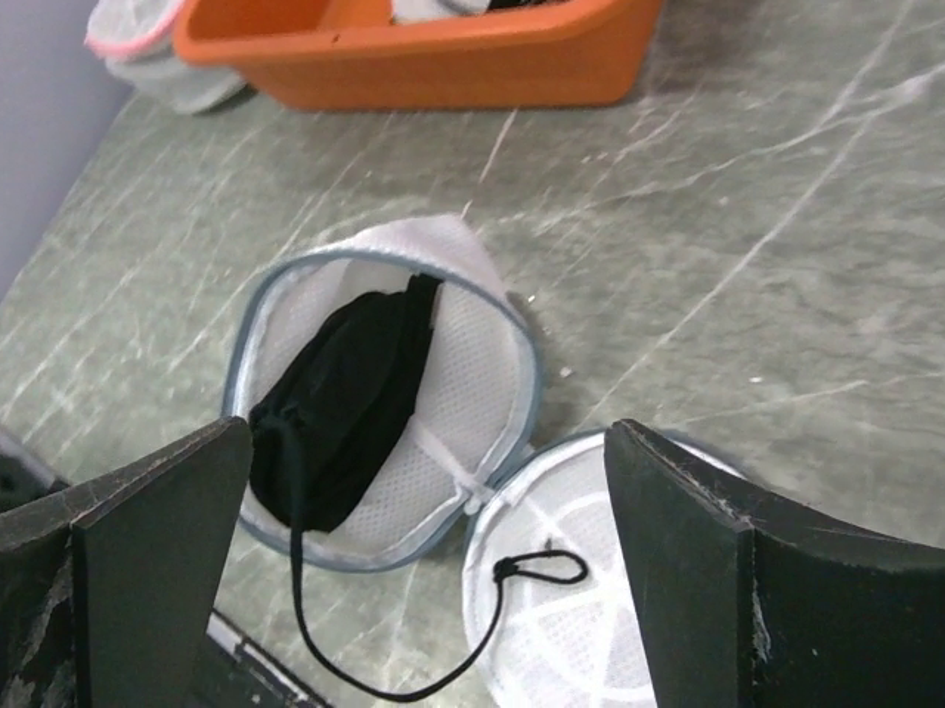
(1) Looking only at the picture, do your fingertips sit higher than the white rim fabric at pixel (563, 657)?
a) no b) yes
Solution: b) yes
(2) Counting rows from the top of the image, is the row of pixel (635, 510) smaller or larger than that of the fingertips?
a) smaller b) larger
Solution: b) larger
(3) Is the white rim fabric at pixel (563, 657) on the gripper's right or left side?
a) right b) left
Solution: a) right
